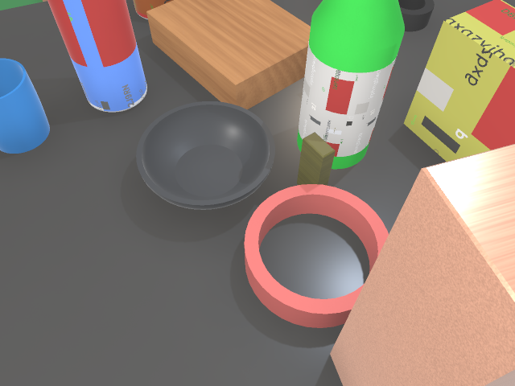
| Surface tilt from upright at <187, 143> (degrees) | 57 |
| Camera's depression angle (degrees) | 54 |
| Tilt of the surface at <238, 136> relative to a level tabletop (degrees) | 40 |
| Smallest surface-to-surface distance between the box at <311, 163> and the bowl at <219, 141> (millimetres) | 18 |
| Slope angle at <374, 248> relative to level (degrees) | 88 |
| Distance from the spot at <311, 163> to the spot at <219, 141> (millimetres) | 87 |
